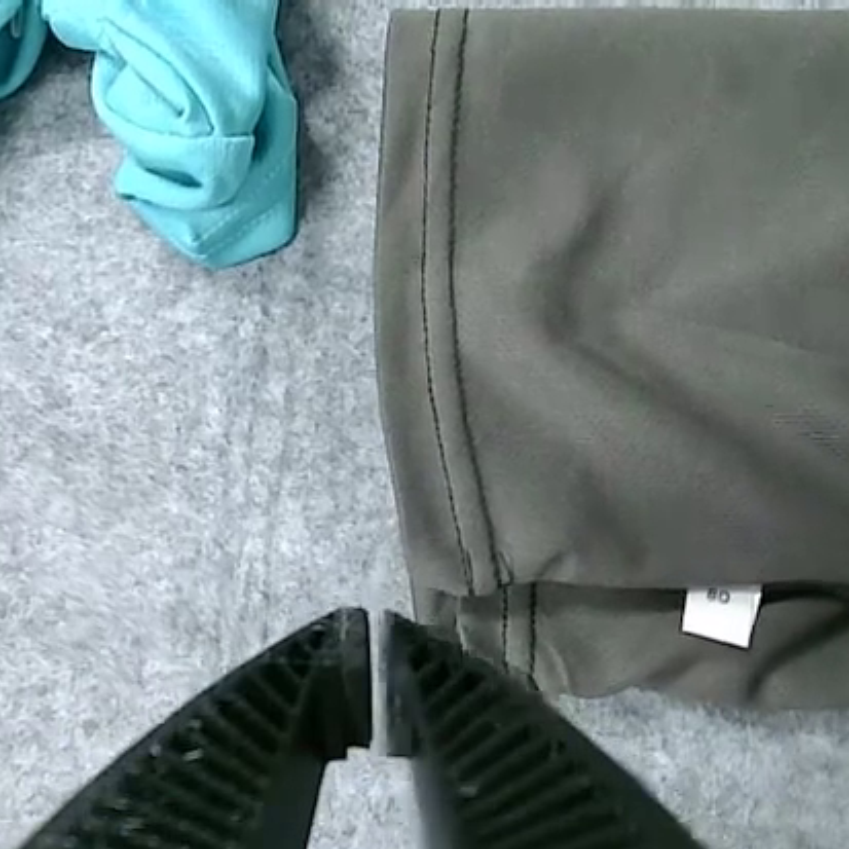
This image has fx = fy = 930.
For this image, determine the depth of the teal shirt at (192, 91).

19.2 centimetres

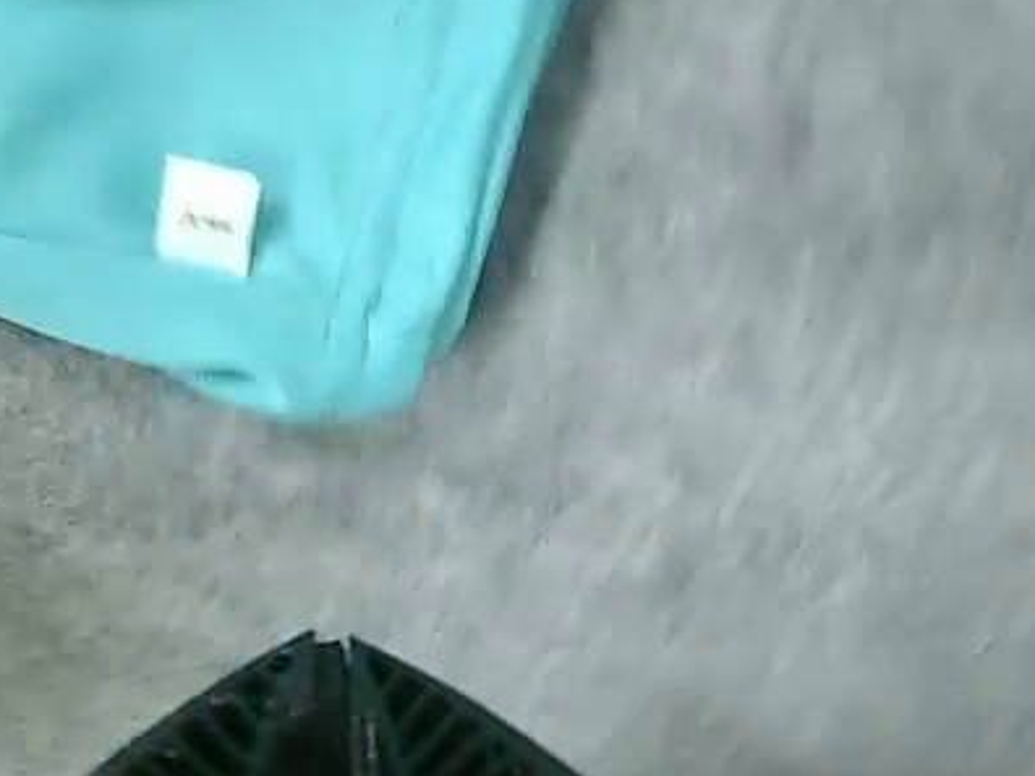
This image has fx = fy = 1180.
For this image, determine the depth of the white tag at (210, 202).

21.2 centimetres

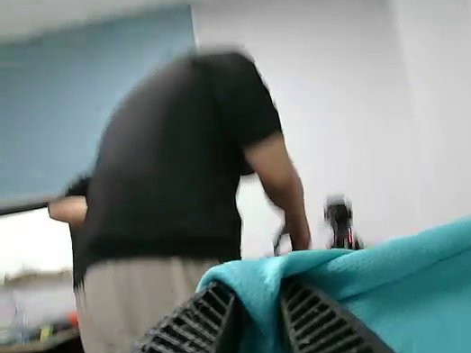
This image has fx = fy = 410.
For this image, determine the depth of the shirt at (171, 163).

71.6 centimetres

